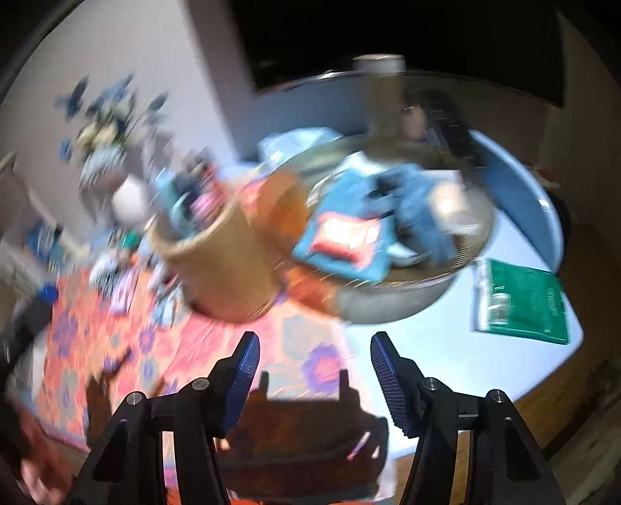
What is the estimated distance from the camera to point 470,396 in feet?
0.22

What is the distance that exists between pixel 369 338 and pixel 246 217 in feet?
0.51

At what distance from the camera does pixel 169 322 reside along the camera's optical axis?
0.26 metres

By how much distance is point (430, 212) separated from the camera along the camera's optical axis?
0.652ft

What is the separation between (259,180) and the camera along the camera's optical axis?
0.40 metres

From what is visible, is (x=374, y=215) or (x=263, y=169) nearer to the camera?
(x=374, y=215)

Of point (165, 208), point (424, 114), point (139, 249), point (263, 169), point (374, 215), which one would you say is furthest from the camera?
point (263, 169)

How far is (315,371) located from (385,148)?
322 millimetres

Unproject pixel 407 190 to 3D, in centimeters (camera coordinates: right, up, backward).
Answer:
(9.1, 8.3, -20.9)

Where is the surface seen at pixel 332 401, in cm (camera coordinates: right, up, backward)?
(1.6, -10.5, -18.3)

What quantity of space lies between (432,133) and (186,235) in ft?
1.15

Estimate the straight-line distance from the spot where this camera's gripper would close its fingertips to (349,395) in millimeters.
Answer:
88

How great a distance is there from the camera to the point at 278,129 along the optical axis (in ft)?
1.53

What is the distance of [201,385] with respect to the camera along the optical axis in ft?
0.24

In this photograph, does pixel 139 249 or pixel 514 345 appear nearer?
pixel 514 345

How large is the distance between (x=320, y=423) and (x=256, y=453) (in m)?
0.07

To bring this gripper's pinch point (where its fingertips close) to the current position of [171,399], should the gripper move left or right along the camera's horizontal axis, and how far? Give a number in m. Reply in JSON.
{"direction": "left", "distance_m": 0.053}

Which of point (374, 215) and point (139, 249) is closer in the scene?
point (374, 215)

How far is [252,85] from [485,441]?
47.7cm

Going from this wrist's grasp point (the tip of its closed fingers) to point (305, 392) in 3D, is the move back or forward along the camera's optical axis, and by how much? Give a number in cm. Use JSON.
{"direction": "forward", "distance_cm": 6.2}

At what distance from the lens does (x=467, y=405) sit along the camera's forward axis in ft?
0.21

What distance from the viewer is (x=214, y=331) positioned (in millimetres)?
245

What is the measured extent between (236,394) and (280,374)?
0.13m

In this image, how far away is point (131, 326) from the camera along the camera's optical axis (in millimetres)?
277

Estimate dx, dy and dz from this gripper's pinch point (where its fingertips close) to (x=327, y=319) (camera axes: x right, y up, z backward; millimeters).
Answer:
(13, -6, -100)

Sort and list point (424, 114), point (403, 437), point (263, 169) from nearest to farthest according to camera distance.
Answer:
1. point (403, 437)
2. point (424, 114)
3. point (263, 169)

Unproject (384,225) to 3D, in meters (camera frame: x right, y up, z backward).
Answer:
(0.074, 0.053, -0.241)
